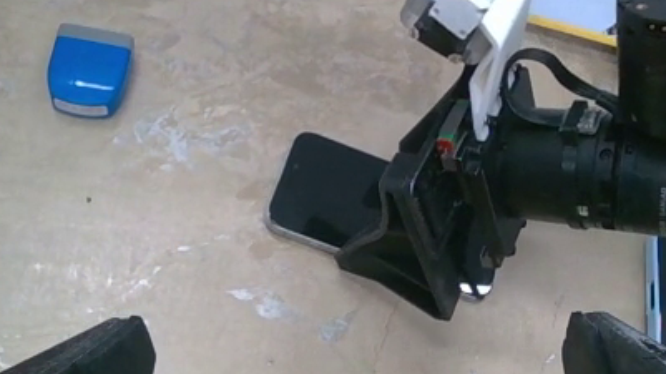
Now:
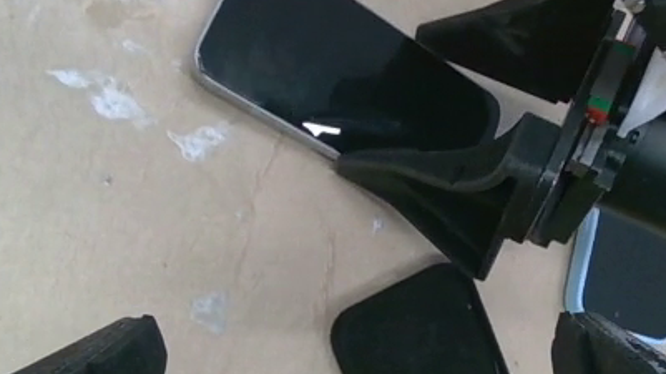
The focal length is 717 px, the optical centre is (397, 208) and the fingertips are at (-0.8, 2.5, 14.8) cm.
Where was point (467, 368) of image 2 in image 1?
out of view
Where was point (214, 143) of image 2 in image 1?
[342, 329]
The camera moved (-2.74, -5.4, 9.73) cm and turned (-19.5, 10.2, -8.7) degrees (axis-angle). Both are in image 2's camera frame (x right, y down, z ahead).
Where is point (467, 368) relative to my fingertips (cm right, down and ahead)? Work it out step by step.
Same point in image 1: out of view, so can't triangulate
Depth ≈ 34.4 cm
Right of the camera = (x - centre x) * depth / focal length = (467 - 397) * 34.4 / 717 = 3.4 cm
Down from the camera = (y - centre y) * depth / focal length = (368 - 208) * 34.4 / 717 = 7.7 cm
Offset = (right, down, depth) - fingertips = (3.4, 7.7, 34.4) - (-0.8, 2.5, 14.8) = (4.2, 5.2, 19.6) cm
Would the fingertips close on that exact spot? no
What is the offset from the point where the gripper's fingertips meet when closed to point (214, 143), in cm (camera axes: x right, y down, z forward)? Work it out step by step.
Same point in image 1: (342, 329)
Lens distortion: small
With the camera's turn undone = (342, 329) rotated by (19.5, -10.2, 8.7) degrees = (210, 63)
Shift in y = 63 - 143 = -80 px
Pixels from centre = 63 - 208 = -145 px
Depth = (focal length * move down - pixels from centre * move ahead) / shift = (717 * (-5.4) - (-145) * 9.73) / (-80) = (-3871.8 - (-1410.85)) / (-80) = -2460.95 / (-80) = 30.8 cm
Right of the camera = (x - centre x) * depth / focal length = (214 - 397) * 30.8 / 717 = -7.9 cm
Down from the camera = (y - centre y) * depth / focal length = (143 - 208) * 30.8 / 717 = -2.8 cm
Offset = (right, down, depth) - fingertips = (-7.9, -2.8, 30.8) - (-0.8, 2.5, 14.8) = (-7.1, -5.3, 16.0) cm
Would the fingertips close on that exact spot? no
